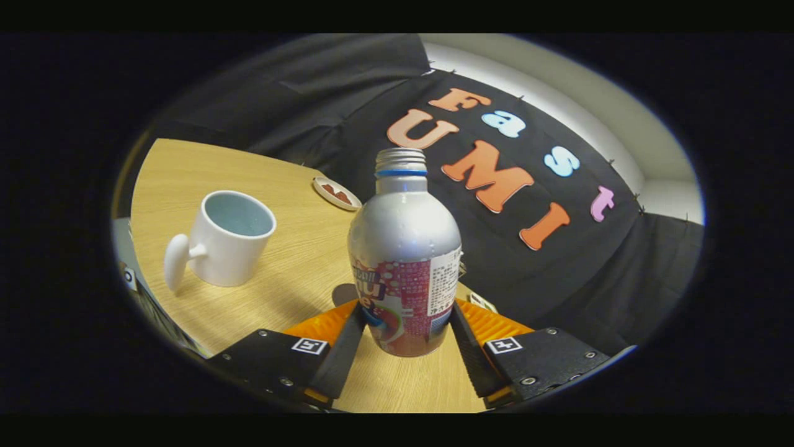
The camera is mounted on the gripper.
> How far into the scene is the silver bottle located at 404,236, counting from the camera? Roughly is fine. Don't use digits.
Ten centimetres
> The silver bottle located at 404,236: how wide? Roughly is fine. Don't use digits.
Six centimetres
